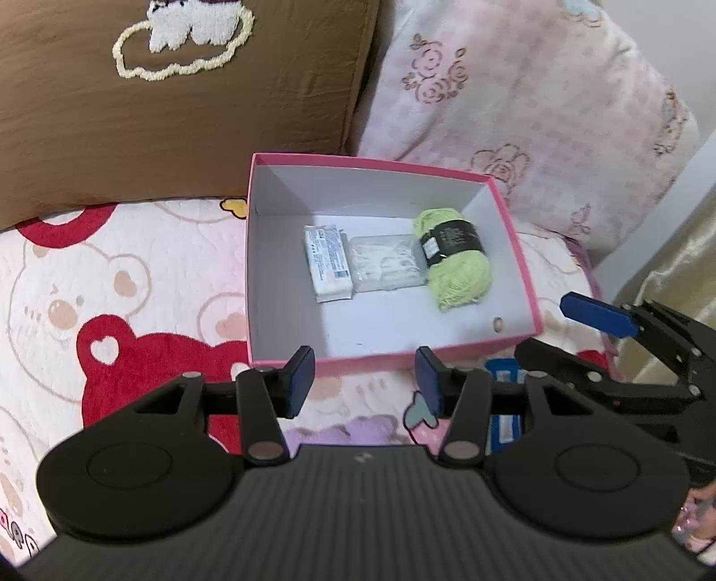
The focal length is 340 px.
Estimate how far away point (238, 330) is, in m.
0.34
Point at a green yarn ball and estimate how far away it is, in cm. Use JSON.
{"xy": [457, 259], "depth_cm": 37.0}
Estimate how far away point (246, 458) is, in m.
0.06
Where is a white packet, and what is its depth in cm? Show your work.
Location: (327, 264)
Endpoints: (323, 226), (334, 301)
Size in pixels = √((334 − 323)² + (301 − 226)²) = 76 px
Real size ≈ 9.0 cm
Distance = focal length × real size ÷ size in pixels = 340 × 9.0 ÷ 76 = 40.3 cm
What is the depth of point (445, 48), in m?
0.28
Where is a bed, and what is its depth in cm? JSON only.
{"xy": [90, 277], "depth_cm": 30.5}
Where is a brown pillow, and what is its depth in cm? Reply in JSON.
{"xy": [179, 112], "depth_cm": 27.6}
